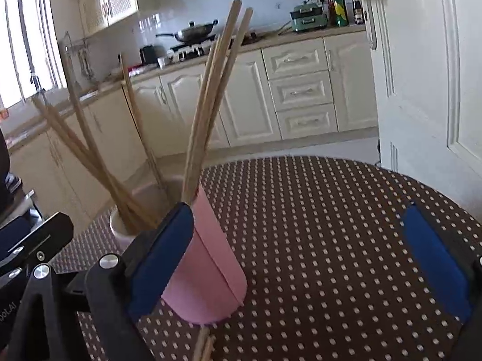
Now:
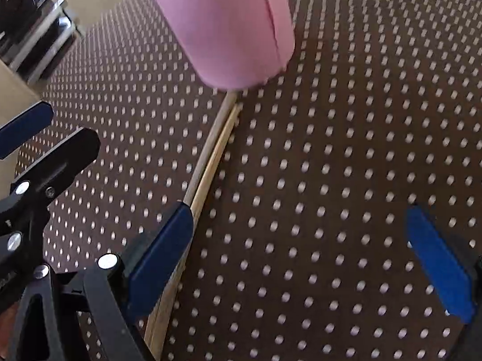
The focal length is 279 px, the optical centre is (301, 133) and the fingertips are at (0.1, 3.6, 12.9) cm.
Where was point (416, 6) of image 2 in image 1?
[341, 223]
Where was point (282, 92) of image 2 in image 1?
[243, 324]
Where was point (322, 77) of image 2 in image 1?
[272, 308]
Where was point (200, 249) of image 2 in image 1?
out of view
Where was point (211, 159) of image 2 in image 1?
out of view
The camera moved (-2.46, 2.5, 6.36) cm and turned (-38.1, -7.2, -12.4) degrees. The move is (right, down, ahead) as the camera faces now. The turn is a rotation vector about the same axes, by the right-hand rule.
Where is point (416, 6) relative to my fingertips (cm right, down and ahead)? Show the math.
In image 1: (341, 223)
Lens distortion: too large to triangulate
Estimated depth ≈ 21.9 cm
Right of the camera ≈ 10.4 cm
Down from the camera ≈ -11.5 cm
From the fingertips = (right, down, depth) − fingertips = (10.4, -11.5, 21.9) − (0.1, 3.6, 12.9) = (10.3, -15.1, 9.0) cm
Would closing now pinch that exact spot? no
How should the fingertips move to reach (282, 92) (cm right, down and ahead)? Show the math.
In image 1: (243, 324)
Lens distortion: too large to triangulate
Estimated depth ≈ 19.0 cm
Right of the camera = (x − centre x) × depth / focal length = (282 − 301) × 19.0 / 279 = -1.3 cm
Down from the camera = (y − centre y) × depth / focal length = (92 − 133) × 19.0 / 279 = -2.8 cm
From the fingertips = (right, down, depth) − fingertips = (-1.3, -2.8, 19.0) − (0.1, 3.6, 12.9) = (-1.4, -6.4, 6.1) cm
Would closing now pinch that exact spot? no
